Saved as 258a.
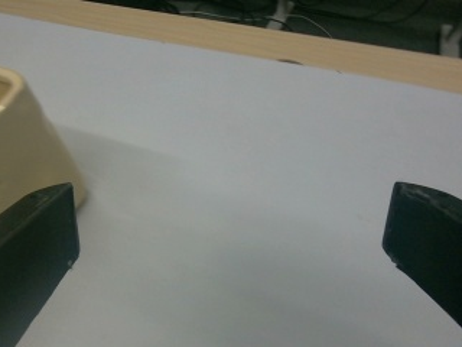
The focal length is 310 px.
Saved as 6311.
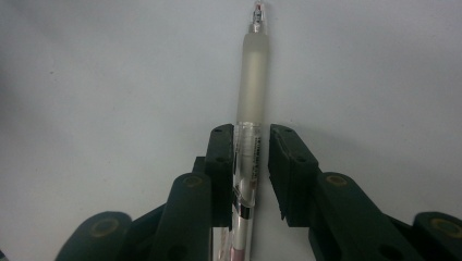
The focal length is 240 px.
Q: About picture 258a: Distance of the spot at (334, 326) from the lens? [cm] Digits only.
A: 20.0
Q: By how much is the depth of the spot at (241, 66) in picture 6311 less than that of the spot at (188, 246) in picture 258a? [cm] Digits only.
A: 11.4
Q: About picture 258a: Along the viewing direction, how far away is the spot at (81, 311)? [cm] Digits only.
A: 19.6
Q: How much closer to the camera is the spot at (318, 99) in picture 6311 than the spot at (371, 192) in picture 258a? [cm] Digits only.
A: 15.3
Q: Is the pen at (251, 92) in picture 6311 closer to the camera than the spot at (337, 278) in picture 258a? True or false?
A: True
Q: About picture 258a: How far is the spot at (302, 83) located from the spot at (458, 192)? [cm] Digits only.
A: 16.8
